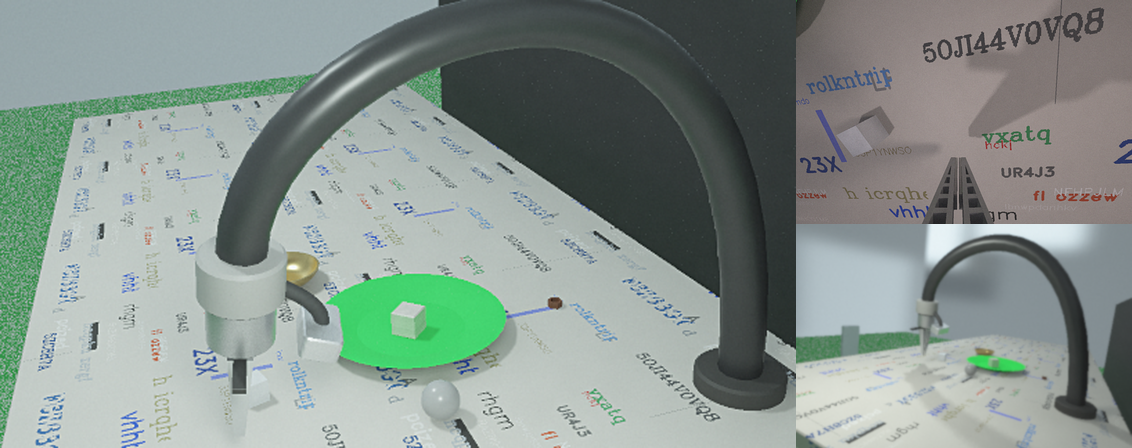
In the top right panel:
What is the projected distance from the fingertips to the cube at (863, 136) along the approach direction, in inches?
0.6 inches

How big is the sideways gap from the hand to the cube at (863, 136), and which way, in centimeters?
Left: 8.4 centimeters

